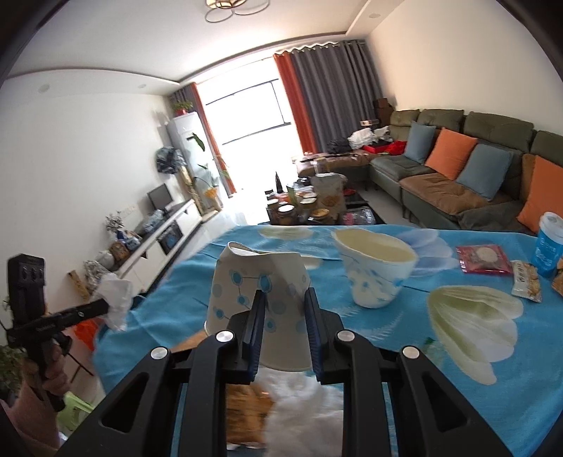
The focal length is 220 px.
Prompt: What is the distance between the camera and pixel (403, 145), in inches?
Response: 71.3

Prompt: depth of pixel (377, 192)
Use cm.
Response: 206.2

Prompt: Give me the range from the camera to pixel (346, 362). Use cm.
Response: 6.8

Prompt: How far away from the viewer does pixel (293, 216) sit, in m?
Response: 1.064

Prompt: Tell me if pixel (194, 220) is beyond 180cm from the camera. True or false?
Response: True

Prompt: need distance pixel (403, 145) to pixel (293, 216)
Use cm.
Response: 164.9

